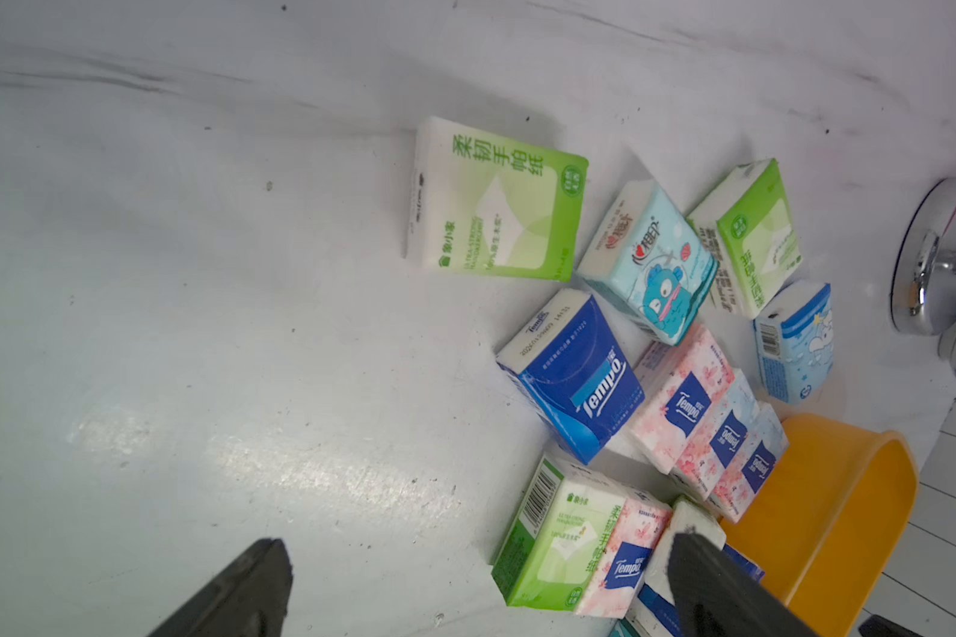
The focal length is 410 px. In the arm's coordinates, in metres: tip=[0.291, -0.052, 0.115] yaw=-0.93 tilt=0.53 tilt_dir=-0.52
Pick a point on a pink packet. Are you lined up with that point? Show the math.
Pink packet: pixel (610, 593)
Going straight down, the gripper lands at: (357, 388)
Error right in the image ≈ 0.135 m
Error up in the image ≈ -0.145 m
Image right, in the arm's axes = (cos(yaw), sin(yaw)) = (cos(-0.93), sin(-0.93)) = (0.598, -0.802)
Image up, in the arm's axes = (-sin(yaw), cos(yaw)) = (0.802, 0.598)
Move = error right · image right + error up · image up = 0.135 · (0.598, -0.802) + (-0.145) · (0.802, 0.598) = (-0.036, -0.195) m
Target = tip + move = (0.291, -0.052) + (-0.036, -0.195) = (0.255, -0.247) m
Length of the move = √((-0.036)² + (-0.195)²) = 0.198 m
Lined up (within 0.02 m)? 0.198 ≥ 0.02, so no
